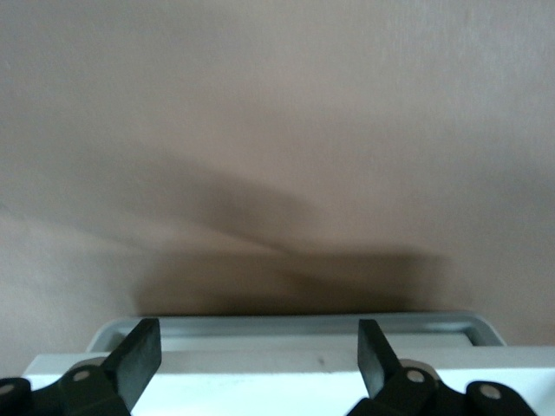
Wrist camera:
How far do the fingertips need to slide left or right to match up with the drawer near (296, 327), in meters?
0.022 meters right
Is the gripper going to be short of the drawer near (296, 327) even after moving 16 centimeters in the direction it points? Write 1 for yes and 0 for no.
0
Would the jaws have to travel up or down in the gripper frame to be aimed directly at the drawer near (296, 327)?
down
